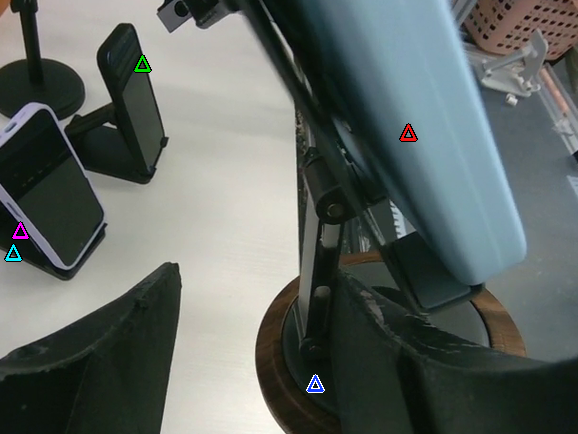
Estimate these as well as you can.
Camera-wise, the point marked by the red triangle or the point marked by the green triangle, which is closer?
point marked by the red triangle
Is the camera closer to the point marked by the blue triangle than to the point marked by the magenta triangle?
yes
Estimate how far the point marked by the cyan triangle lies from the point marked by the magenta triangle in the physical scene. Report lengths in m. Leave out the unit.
0.027
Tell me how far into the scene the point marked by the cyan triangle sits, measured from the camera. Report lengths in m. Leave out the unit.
0.384
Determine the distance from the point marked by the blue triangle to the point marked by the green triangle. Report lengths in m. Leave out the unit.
0.398
